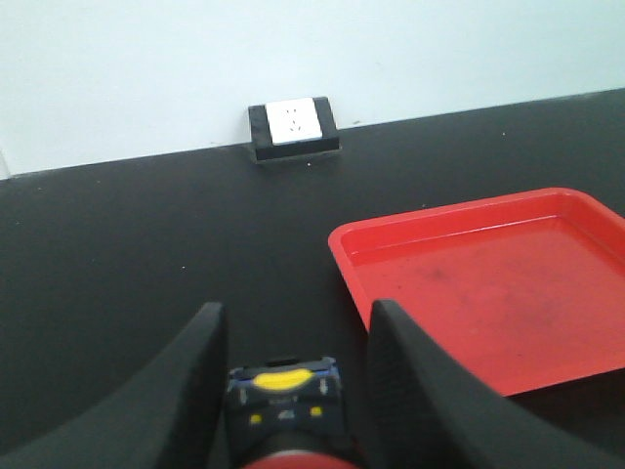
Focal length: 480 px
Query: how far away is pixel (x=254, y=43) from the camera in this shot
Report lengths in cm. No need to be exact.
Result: 81 cm.
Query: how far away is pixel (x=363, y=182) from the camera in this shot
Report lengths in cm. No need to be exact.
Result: 73 cm.
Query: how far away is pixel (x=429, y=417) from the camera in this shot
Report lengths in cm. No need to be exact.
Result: 8 cm.
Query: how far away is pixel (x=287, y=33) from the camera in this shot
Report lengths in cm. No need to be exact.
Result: 81 cm.
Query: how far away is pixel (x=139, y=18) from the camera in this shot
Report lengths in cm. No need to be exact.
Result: 76 cm.
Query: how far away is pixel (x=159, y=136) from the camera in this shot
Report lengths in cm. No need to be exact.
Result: 86 cm.
